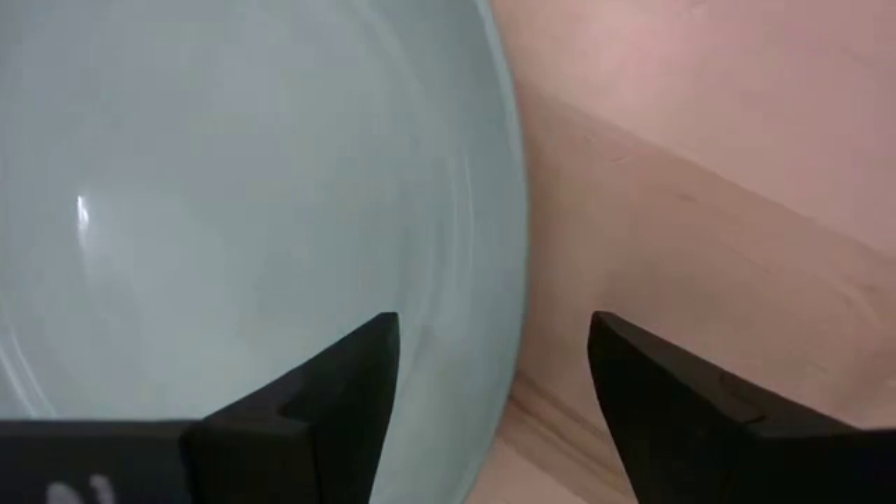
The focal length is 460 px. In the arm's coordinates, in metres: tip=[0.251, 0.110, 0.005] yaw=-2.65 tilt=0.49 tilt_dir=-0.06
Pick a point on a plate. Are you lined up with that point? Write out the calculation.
Plate: at (262, 175)
Going straight down, the gripper lands at: (516, 318)
Offset right in the picture ~ -0.085 m
Offset up in the picture ~ 0.040 m
Picture right, in the arm's axes = (cos(yaw), sin(yaw)) = (cos(-2.65), sin(-2.65)) = (-0.882, -0.472)
Picture up, in the arm's axes = (-sin(yaw), cos(yaw)) = (0.472, -0.882)
Move = offset right * picture right + offset up * picture up = -0.085 * (-0.882, -0.472) + 0.040 * (0.472, -0.882) = (0.094, 0.005) m
Goal = tip + move = (0.251, 0.110) + (0.094, 0.005) = (0.345, 0.115) m
Distance to move = sqrt(0.094**2 + 0.005**2) = 0.094 m
Lined up (within 0.02 m)? 0.094 >= 0.02, so no
